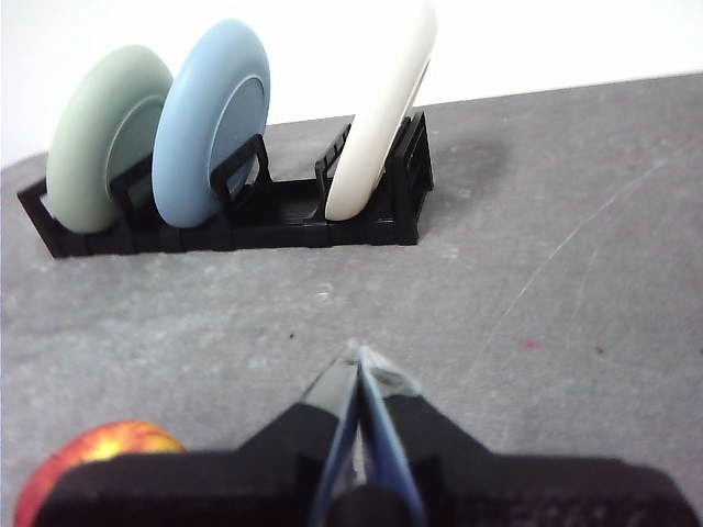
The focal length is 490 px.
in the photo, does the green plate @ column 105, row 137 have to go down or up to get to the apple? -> down
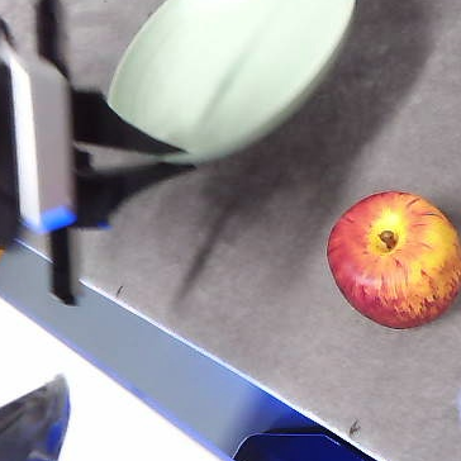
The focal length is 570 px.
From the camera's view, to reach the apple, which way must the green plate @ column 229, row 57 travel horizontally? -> right
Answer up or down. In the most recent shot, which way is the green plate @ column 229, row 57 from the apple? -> up
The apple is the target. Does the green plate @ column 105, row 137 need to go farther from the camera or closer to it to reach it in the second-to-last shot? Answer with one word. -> closer
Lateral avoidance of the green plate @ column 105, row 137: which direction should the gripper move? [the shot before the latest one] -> right
